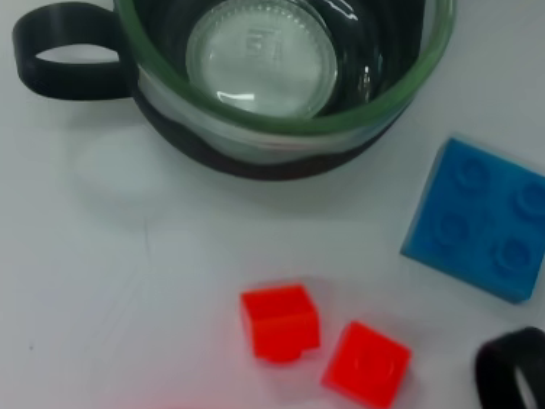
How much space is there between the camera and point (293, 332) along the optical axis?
20.5cm

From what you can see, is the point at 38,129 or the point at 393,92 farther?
the point at 38,129

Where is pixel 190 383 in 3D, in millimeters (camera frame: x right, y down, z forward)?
(-19, 42, 207)

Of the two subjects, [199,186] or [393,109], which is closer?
[393,109]

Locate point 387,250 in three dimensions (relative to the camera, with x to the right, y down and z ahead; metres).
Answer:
(0.029, 0.011, 0.222)

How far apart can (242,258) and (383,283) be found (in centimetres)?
3.5

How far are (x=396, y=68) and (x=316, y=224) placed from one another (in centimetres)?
4.3

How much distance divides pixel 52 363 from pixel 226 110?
0.074 metres

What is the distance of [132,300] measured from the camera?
0.210 meters

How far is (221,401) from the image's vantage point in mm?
207

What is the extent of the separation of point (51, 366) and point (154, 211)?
0.043 m

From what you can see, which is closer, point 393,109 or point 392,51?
point 393,109

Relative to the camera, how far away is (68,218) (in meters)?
0.213

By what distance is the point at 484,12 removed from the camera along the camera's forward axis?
244mm

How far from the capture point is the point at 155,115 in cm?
20.3

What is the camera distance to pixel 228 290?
21.4 centimetres

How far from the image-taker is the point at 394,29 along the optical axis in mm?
214

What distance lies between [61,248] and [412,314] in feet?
0.284

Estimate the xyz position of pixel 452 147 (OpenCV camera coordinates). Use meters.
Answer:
(0.046, -0.015, 0.225)

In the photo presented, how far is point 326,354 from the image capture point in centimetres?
21.3

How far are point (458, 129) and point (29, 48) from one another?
0.112m
